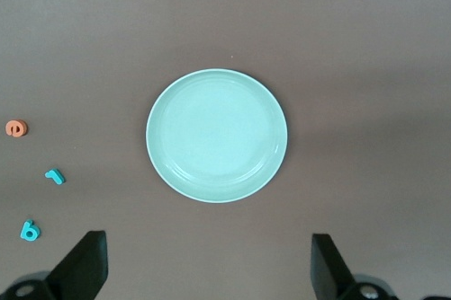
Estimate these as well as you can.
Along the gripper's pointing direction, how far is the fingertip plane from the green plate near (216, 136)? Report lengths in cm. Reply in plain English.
Approx. 34.8 cm.
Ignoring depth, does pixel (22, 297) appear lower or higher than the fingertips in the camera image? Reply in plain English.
Pixel (22, 297) is lower in the camera image.
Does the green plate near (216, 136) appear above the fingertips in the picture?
Yes.
